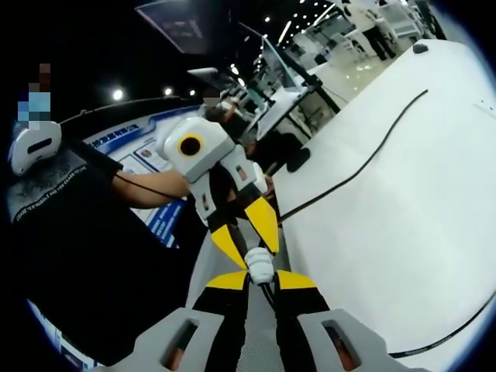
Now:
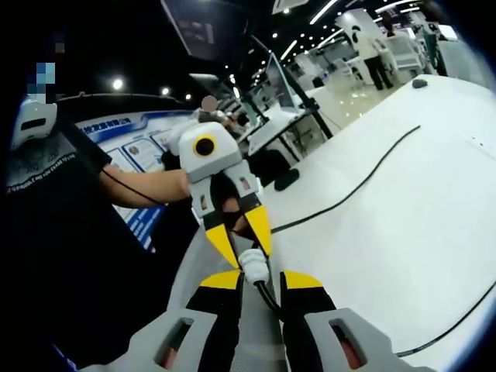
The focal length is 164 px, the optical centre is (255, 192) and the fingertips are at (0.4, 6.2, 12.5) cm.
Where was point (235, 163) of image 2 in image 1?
[227, 152]
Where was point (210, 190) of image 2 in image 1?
[210, 186]
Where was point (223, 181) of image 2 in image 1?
[222, 174]
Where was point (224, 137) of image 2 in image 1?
[210, 132]
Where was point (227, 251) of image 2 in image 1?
[232, 252]
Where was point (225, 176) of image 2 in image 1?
[223, 167]
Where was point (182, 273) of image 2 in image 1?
[199, 269]
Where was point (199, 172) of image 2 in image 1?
[193, 172]
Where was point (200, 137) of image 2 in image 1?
[183, 137]
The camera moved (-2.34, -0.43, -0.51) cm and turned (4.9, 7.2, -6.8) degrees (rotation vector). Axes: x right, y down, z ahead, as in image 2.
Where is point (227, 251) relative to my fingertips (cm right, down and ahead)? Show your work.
In image 1: (232, 252)
Lens distortion: small
With the camera's turn undone = (232, 252) rotated by (-4.9, -7.2, 6.8) degrees = (201, 266)
Parallax in x = 201 - 227 = -26 px
Pixels from centre = 201 - 255 = -54 px
Depth = (focal length * move right - pixels from centre * move ahead) / parallax = (164 * (-2.34) - (-54) * (-0.51)) / (-26) = (-383.76 - 27.54) / (-26) = -411.3 / (-26) = 15.8 cm
Right of the camera: about -2.8 cm
Down from the camera: about 6.0 cm
Offset = (right, down, depth) - fingertips = (-2.8, 6.0, 15.8) - (0.4, 6.2, 12.5) = (-3.2, -0.2, 3.3) cm
Between the fingers? no
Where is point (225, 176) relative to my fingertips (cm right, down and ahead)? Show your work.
In image 1: (223, 167)
Lens distortion: small
With the camera's turn undone = (223, 167) rotated by (-4.9, -7.2, 6.8) degrees = (204, 176)
Parallax in x = 204 - 225 = -21 px
Pixels from centre = 204 - 255 = -51 px
Depth = (focal length * move right - pixels from centre * move ahead) / parallax = (164 * (-2.34) - (-51) * (-0.51)) / (-21) = (-383.76 - 26.01) / (-21) = -409.77 / (-21) = 19.5 cm
Right of the camera = (x - centre x) * depth / focal length = (225 - 255) * 19.5 / 164 = -3.6 cm
Down from the camera = (y - centre y) * depth / focal length = (176 - 192) * 19.5 / 164 = -1.9 cm
Offset = (right, down, depth) - fingertips = (-3.6, -1.9, 19.5) - (0.4, 6.2, 12.5) = (-4.0, -8.1, 7.0) cm
Between the fingers? no
